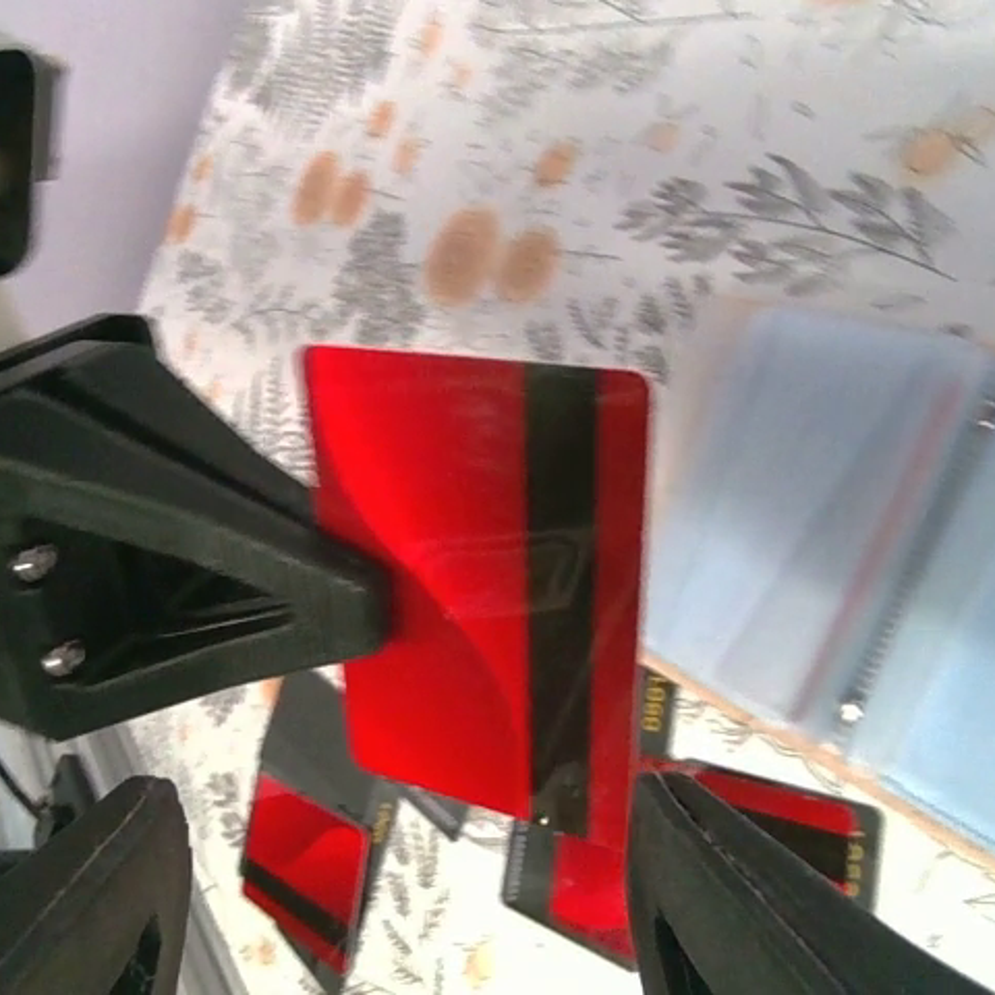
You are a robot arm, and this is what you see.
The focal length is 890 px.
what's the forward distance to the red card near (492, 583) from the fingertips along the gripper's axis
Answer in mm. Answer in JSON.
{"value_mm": 46}
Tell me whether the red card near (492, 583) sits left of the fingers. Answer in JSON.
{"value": false}
